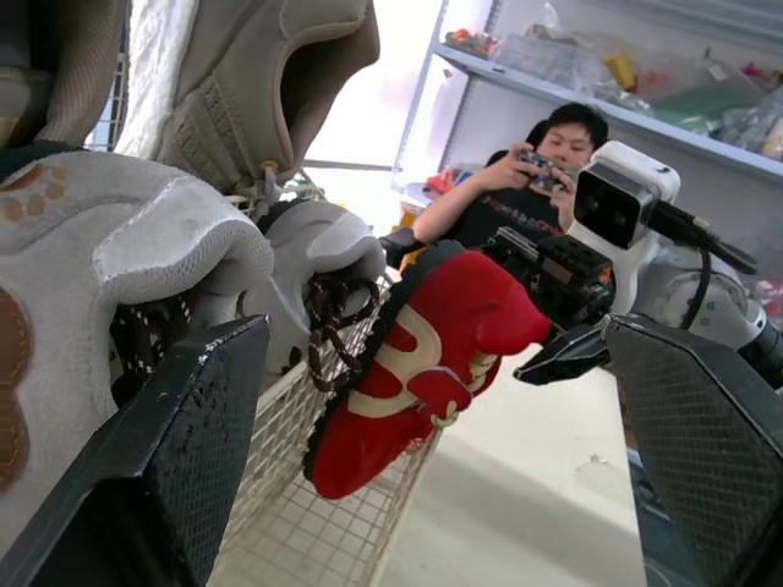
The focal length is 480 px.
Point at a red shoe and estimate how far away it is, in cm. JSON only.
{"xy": [455, 314], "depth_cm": 22.5}
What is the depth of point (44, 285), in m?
0.103
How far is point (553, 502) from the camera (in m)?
0.415
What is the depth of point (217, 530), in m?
0.073
